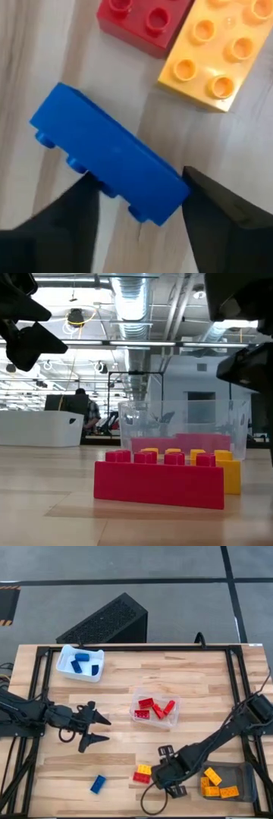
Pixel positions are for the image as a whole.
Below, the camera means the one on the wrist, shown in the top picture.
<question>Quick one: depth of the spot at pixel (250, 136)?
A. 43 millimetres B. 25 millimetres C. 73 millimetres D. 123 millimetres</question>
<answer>D</answer>
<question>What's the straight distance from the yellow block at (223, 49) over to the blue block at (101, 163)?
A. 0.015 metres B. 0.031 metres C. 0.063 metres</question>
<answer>C</answer>
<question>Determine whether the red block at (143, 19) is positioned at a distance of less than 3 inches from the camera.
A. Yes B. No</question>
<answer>B</answer>
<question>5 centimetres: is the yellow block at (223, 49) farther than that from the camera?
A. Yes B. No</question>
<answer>A</answer>
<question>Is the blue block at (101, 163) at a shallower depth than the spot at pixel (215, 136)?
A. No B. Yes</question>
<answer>B</answer>
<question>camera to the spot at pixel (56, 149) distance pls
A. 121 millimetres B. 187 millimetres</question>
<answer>A</answer>
